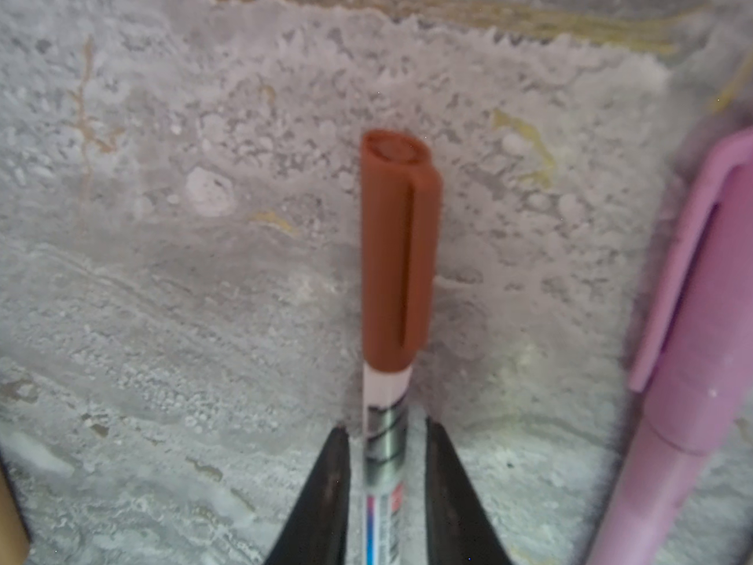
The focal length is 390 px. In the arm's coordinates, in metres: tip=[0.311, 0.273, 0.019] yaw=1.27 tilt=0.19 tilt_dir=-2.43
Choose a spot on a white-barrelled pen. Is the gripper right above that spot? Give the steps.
White-barrelled pen: pixel (385, 481)
Where the gripper would land: (380, 448)
Error right in the image ≈ 0.001 m
Error up in the image ≈ -0.005 m
Image right, in the arm's axes = (cos(yaw), sin(yaw)) = (cos(1.27), sin(1.27)) = (0.296, 0.955)
Image up, in the arm's axes = (-sin(yaw), cos(yaw)) = (-0.955, 0.296)
Move = error right · image right + error up · image up = 0.001 · (0.296, 0.955) + (-0.005) · (-0.955, 0.296) = (0.005, -0.001) m
Goal = tip + move = (0.311, 0.273) + (0.005, -0.001) = (0.316, 0.272) m
Length of the move = √(0.005² + (-0.001)²) = 0.005 m
Lined up (within 0.02 m)? 0.005 < 0.02, so yes
